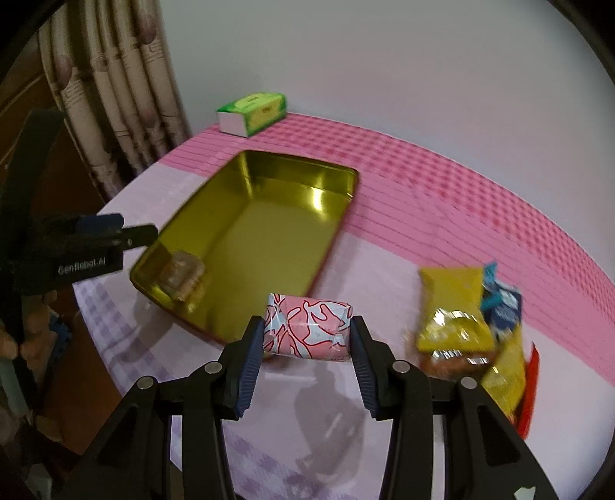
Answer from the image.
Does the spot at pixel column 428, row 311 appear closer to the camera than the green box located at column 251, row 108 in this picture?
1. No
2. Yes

2

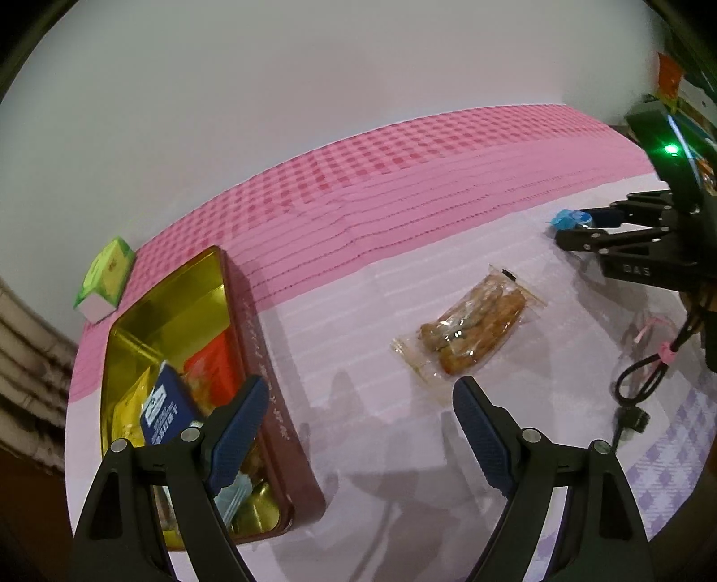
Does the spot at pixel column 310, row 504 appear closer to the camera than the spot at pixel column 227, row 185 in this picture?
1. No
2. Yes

2

